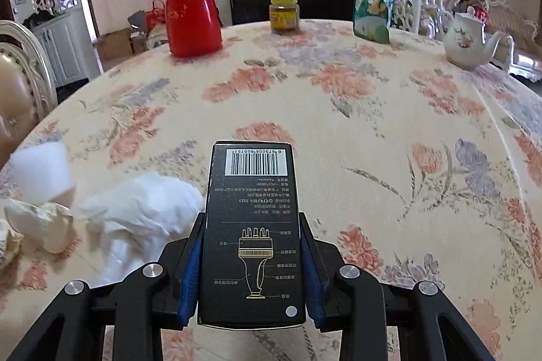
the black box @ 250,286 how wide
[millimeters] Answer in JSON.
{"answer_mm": 37}
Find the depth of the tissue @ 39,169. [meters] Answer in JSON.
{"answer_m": 0.216}
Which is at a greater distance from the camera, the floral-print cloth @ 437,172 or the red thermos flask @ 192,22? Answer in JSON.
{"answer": "red thermos flask"}
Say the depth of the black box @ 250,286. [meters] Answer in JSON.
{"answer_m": 0.087}
